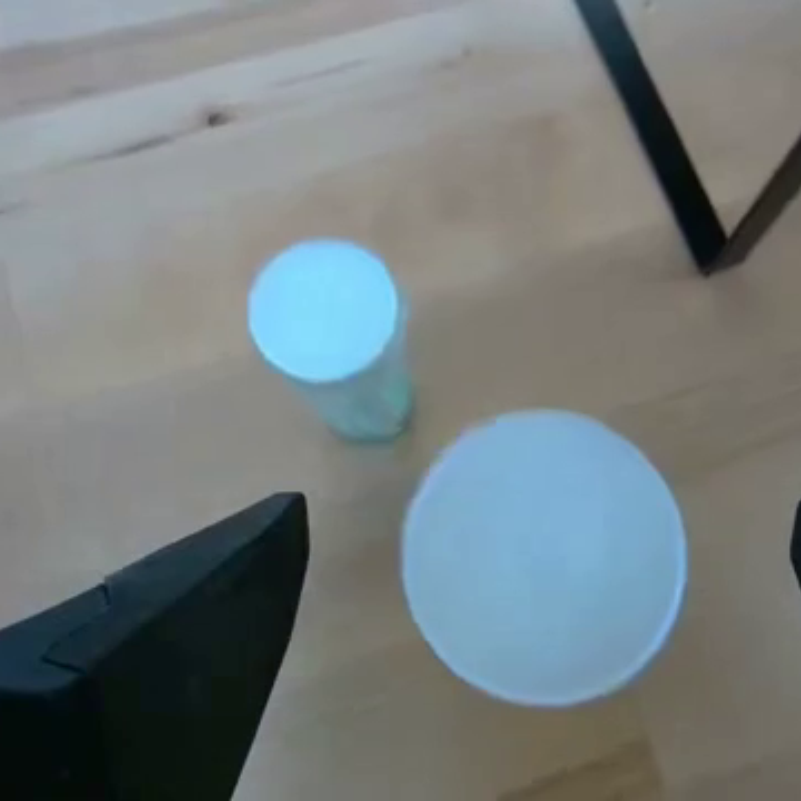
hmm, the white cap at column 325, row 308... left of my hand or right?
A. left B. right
A
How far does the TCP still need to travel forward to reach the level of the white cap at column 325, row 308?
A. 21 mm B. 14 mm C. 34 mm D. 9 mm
C
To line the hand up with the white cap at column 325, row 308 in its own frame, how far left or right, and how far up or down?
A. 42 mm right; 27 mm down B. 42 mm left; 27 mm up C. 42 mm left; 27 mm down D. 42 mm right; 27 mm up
B
